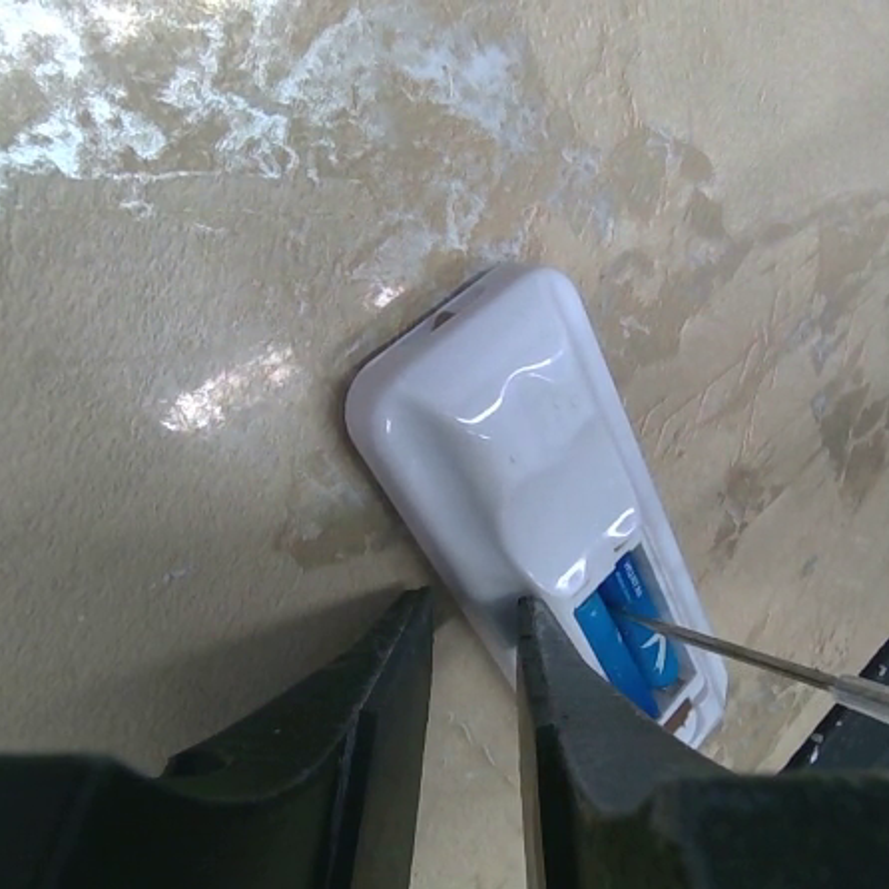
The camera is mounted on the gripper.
How much does the wrist need to advance for the fingertips to be even with the blue battery seen at (624, 589) (metres)? Just the number.
0.011
On which side, left or right, of the fingers is the blue battery seen at (624, 589)?
right
